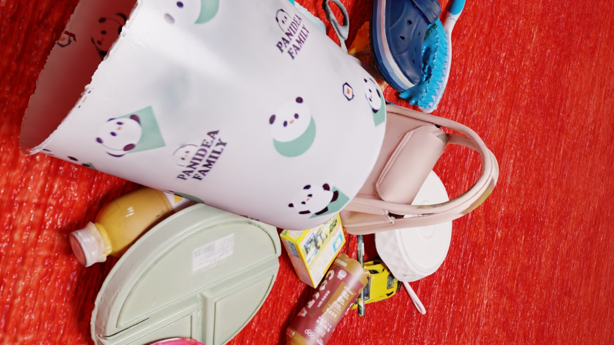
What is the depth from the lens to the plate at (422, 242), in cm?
88.1
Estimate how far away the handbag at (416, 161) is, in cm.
72.2
